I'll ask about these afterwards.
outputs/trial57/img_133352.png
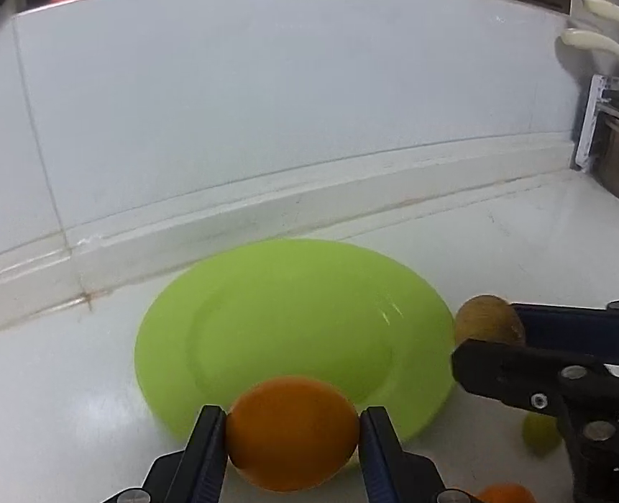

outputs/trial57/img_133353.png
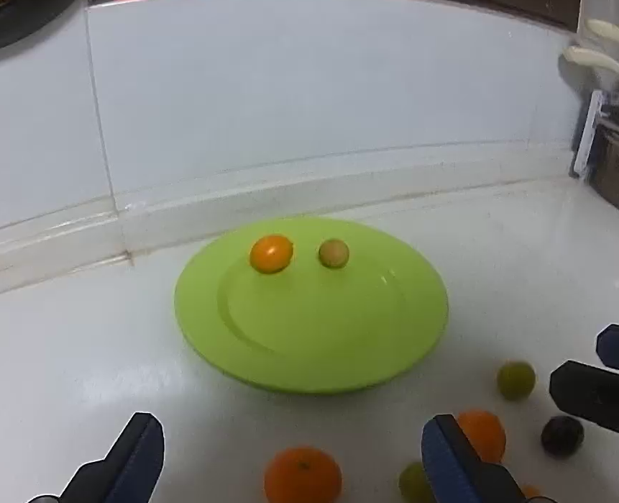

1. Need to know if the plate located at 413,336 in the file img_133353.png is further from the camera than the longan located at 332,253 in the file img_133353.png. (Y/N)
N
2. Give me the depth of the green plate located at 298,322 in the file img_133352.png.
Approximately 32.2 centimeters.
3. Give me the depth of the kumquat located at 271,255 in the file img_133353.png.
The camera is 38.1 centimeters from the kumquat located at 271,255 in the file img_133353.png.
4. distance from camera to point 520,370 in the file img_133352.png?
The depth is 11.5 centimeters.
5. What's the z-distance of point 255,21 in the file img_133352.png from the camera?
Looks like 32.8 centimeters.
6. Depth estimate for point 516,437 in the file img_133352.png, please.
Approximately 23.7 centimeters.
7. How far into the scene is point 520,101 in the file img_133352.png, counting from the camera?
52.7 centimeters, roughly.
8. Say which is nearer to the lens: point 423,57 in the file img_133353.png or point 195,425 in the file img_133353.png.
Point 195,425 in the file img_133353.png, I think.
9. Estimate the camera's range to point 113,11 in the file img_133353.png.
That's 31.2 centimeters.
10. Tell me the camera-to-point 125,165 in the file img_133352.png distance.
About 33.5 centimeters from the camera.
